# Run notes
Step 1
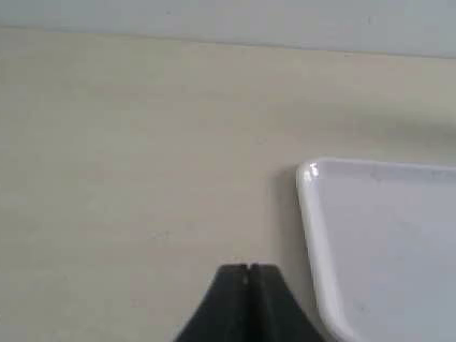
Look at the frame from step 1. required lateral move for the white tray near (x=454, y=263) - right
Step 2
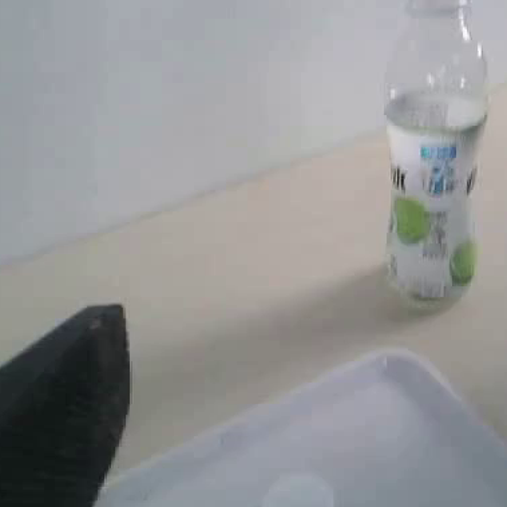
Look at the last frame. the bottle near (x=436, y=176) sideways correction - right by 61 mm
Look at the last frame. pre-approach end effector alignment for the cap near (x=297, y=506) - left by 18 mm; down by 204 mm
